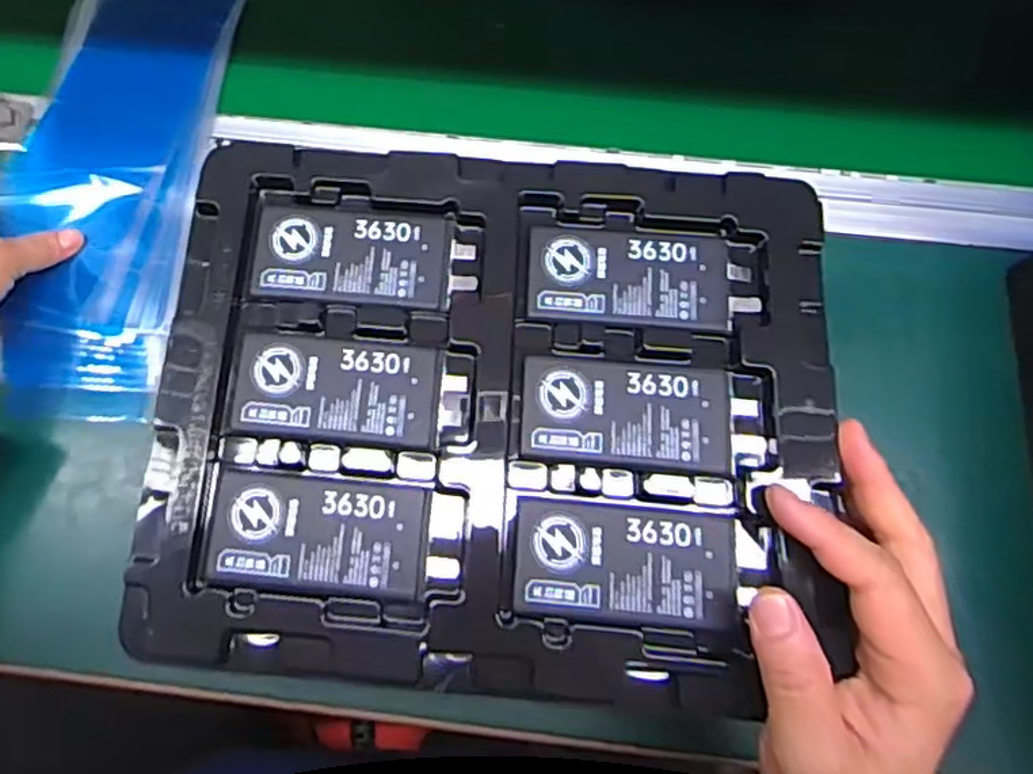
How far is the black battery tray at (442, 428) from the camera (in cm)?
33.1
